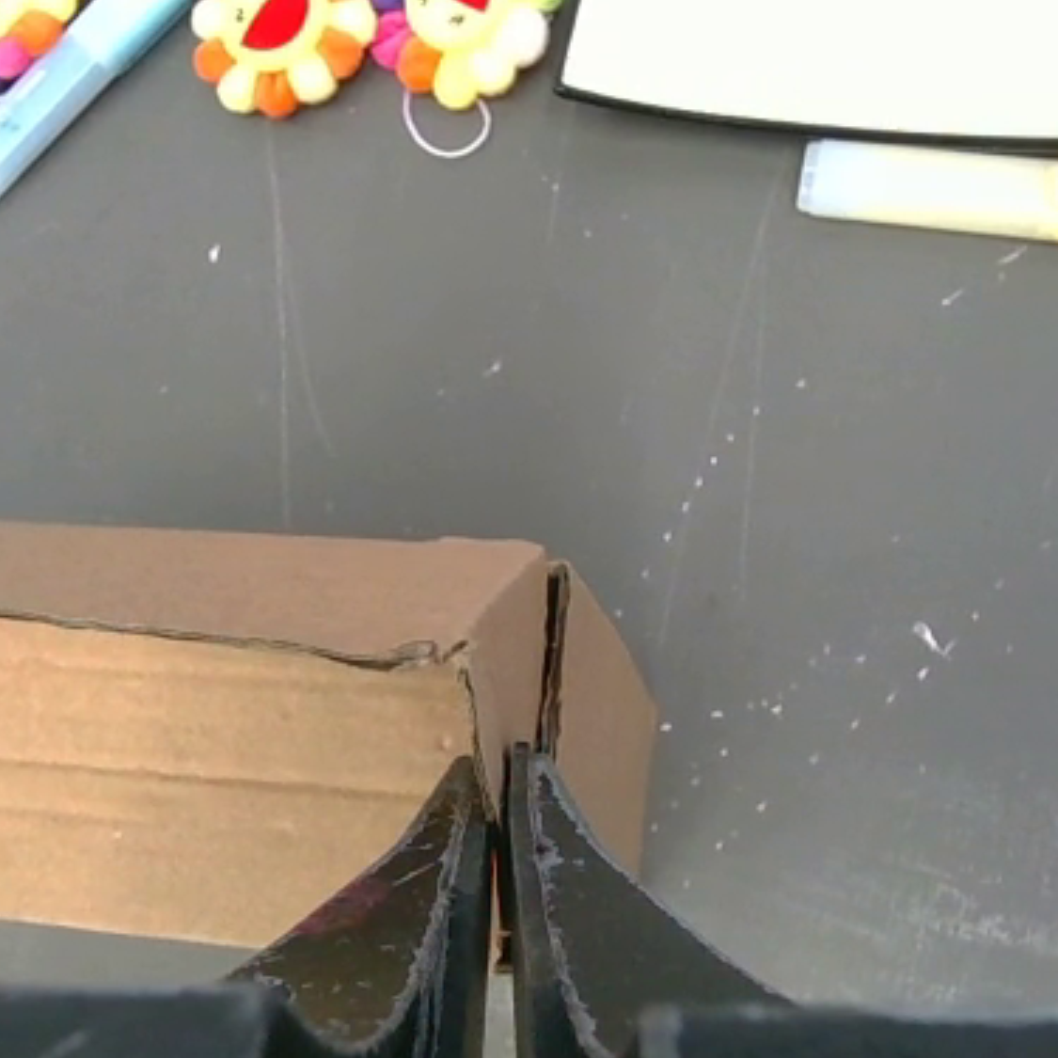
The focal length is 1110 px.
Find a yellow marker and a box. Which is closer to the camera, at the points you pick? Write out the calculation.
Yellow marker: at (1008, 196), depth ≈ 32.7 cm
Box: at (55, 734), depth ≈ 17.1 cm
Depths: 17.1 < 32.7
Answer: box
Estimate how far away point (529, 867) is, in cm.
10.3
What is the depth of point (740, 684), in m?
0.33
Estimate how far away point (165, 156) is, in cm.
39.8
